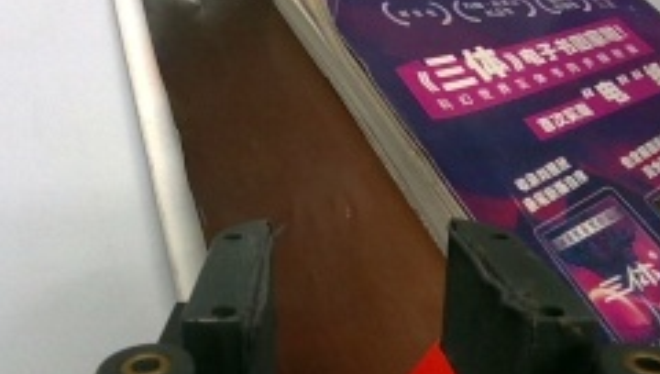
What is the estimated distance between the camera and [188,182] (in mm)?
157

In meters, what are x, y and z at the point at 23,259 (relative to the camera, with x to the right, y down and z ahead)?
(-0.072, 0.017, 0.136)

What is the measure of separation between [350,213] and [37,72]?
0.337ft

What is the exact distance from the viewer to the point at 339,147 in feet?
0.597

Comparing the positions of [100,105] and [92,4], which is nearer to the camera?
[100,105]

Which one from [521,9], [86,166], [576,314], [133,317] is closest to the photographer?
[576,314]

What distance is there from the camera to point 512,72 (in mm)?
220

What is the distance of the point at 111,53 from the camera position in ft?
0.628

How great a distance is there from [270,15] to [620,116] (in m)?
0.131

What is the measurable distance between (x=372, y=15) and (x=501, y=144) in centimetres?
6.9

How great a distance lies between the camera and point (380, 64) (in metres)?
0.200

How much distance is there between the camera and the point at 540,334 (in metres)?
0.072

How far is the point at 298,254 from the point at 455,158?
0.193 ft

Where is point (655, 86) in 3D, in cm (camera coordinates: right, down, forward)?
(12.7, -3.9, 23.8)

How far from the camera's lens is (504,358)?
78 millimetres

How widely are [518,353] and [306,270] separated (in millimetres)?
80

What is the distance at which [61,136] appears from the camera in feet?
0.538

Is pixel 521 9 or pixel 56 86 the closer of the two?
pixel 56 86

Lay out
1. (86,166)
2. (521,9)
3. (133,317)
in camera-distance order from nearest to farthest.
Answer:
(133,317), (86,166), (521,9)

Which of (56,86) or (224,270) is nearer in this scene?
(224,270)

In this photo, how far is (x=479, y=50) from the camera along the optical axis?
0.735 feet

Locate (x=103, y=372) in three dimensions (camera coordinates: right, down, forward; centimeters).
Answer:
(-2.5, 2.1, 6.5)
